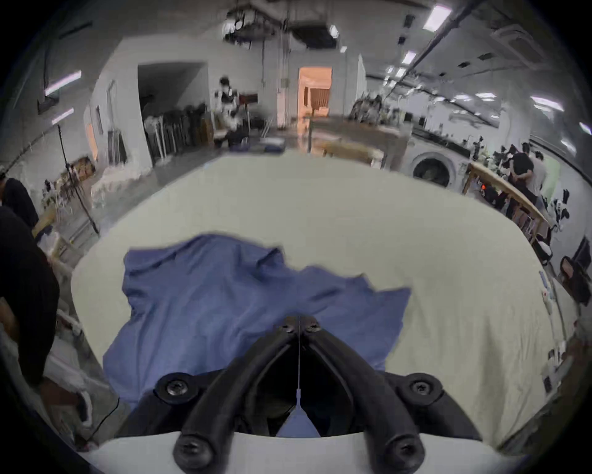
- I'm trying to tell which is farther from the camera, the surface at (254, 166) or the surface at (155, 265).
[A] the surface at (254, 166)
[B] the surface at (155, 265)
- A
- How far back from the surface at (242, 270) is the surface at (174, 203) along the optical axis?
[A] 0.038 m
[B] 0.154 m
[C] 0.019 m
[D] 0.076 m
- B
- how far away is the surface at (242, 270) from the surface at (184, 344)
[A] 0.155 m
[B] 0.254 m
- A
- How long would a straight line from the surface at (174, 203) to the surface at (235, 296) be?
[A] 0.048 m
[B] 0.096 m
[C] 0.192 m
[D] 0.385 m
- D
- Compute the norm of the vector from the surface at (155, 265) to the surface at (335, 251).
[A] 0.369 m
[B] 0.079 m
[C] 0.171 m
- A
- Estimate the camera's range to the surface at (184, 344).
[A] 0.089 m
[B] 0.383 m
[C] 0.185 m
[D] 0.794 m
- C
